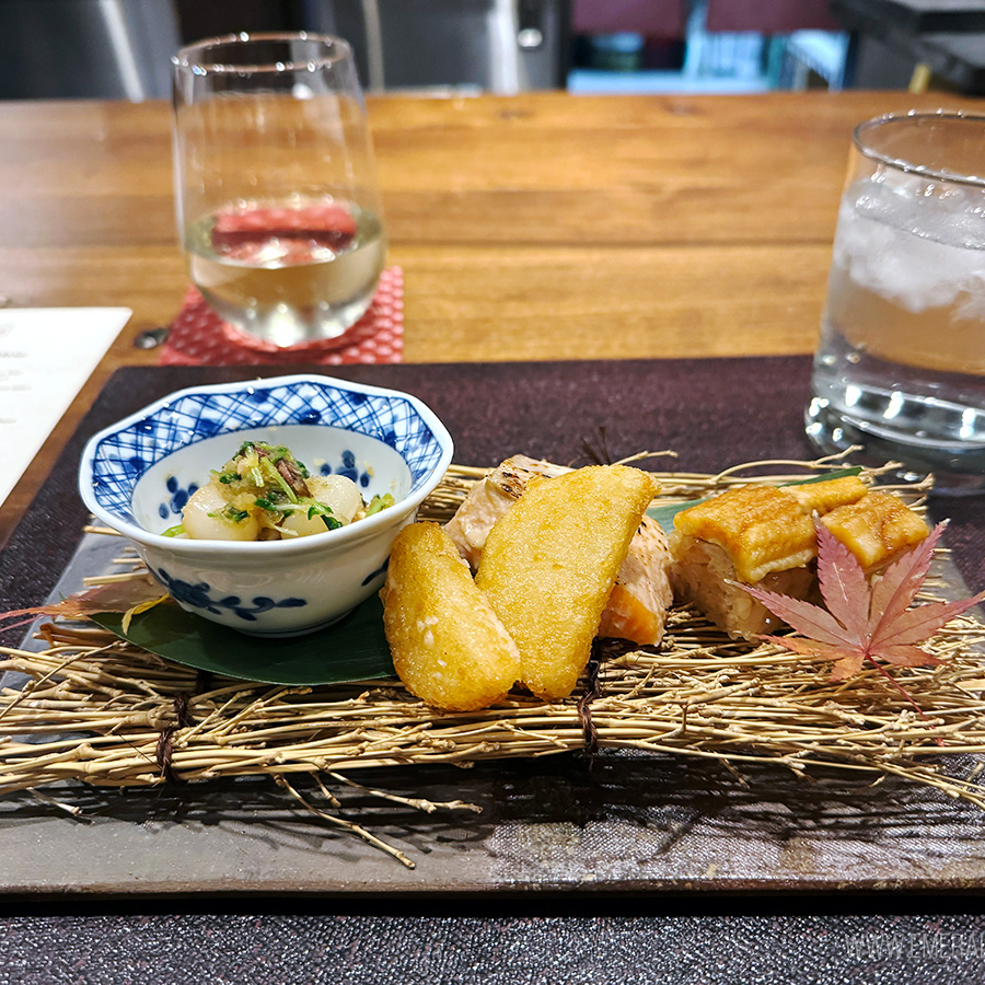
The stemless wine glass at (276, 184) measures 7.1 centimetres across.
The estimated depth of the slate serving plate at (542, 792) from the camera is 26.0 centimetres.
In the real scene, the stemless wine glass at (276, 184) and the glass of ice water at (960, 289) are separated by 23.3 centimetres, point to point.
